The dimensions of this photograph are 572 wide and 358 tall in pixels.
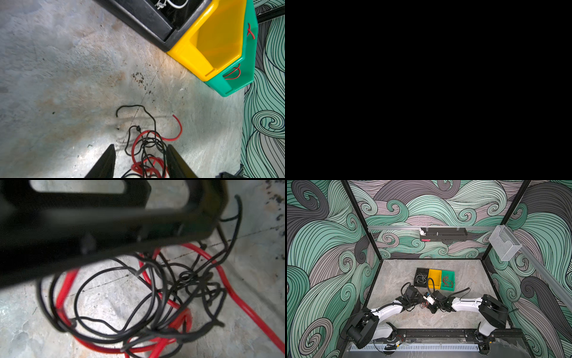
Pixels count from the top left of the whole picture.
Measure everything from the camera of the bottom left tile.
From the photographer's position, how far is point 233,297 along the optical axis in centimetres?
10.8

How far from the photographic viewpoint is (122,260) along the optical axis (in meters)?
0.133

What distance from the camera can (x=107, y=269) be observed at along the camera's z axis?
13.4 cm

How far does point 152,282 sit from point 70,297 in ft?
0.247

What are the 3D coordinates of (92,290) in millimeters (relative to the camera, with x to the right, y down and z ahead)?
(-43, 18, 134)

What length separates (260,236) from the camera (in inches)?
4.46

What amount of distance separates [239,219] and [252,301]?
0.054 metres

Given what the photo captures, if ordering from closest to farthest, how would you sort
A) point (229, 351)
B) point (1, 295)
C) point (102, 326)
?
point (229, 351) < point (102, 326) < point (1, 295)

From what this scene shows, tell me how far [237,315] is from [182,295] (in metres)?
0.036

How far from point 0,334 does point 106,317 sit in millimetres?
117

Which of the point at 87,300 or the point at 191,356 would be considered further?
the point at 87,300

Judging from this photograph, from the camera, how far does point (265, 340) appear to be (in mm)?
100

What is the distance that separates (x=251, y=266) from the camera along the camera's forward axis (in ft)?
0.363

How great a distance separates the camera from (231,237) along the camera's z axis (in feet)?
0.385

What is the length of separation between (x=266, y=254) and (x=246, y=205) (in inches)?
1.38

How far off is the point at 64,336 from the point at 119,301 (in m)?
0.058

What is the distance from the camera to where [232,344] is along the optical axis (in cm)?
10.3

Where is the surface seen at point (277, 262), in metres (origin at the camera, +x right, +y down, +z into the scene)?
(0.086, -0.003, 0.108)

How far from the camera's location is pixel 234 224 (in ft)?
0.390

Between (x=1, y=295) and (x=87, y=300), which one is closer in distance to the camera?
(x=87, y=300)

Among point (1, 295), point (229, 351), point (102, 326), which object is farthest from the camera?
point (1, 295)

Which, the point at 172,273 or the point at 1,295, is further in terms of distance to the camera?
the point at 1,295

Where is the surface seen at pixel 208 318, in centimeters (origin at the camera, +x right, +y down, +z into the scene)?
(4.4, 3.2, 11.0)
